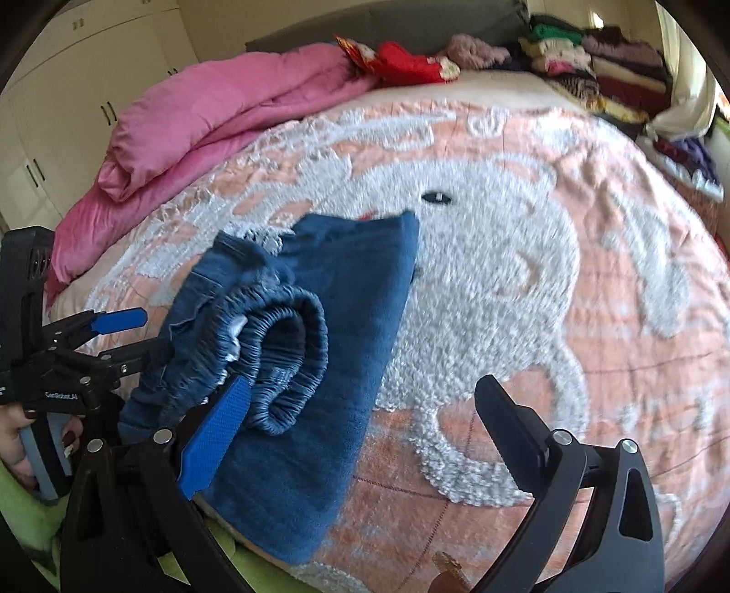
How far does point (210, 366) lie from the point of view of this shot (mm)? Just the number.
128

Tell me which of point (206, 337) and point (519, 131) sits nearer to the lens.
point (206, 337)

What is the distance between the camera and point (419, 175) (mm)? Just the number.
290

